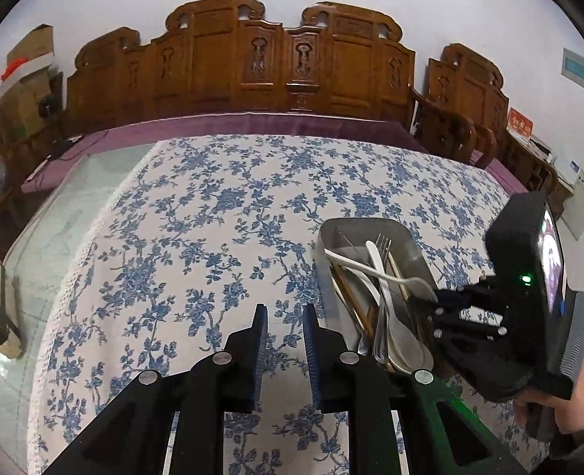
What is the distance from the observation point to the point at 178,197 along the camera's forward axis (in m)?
0.39

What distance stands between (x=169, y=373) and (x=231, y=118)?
105.7 cm

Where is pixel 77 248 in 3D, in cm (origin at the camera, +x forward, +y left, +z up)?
(29.2, 35.9, -1.3)

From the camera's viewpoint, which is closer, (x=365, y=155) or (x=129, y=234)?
(x=129, y=234)

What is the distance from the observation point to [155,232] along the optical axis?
1.086ft

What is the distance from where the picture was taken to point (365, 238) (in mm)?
317

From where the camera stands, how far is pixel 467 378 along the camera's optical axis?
10.4cm

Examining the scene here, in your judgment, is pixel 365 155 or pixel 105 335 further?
pixel 365 155

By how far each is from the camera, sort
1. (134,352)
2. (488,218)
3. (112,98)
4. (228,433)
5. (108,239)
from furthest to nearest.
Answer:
(112,98), (488,218), (108,239), (134,352), (228,433)

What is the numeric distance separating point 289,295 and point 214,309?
8.8cm

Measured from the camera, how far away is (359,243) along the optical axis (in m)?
0.32

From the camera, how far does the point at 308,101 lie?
108.6cm

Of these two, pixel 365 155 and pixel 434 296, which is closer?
pixel 434 296

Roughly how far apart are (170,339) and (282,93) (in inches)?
46.48

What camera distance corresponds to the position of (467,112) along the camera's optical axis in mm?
1066

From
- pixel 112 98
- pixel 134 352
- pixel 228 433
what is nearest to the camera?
pixel 228 433

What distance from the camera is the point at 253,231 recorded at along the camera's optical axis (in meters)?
0.34

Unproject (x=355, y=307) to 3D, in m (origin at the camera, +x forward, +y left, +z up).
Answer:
(0.259, -0.072, -0.078)

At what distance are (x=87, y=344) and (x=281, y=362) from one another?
0.24m

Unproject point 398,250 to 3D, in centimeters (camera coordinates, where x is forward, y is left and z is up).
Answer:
(30.4, -14.2, -1.5)

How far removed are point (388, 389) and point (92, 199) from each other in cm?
57.5

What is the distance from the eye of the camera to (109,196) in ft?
1.29

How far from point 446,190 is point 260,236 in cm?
45.1
